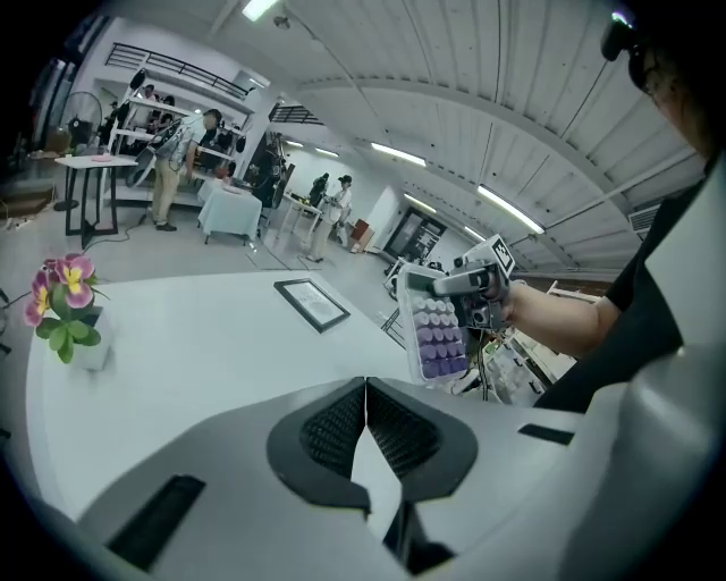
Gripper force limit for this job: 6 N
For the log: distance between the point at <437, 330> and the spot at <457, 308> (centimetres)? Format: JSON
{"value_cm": 12}
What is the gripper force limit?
6 N
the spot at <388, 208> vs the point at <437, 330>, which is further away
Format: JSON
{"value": "spot at <388, 208>"}
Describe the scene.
A black-jawed gripper faces a white table with a small potted flower and a dark-framed item on it. At right, a person in a dark top holds a gripper device near a clear container of purple and white cylindrical items. Behind are other people, tables and shelves in a large room with a ribbed ceiling and strip lights.
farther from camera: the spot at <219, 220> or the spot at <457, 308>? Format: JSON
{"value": "spot at <219, 220>"}
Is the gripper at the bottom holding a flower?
No, it isn't.
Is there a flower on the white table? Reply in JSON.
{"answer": true}
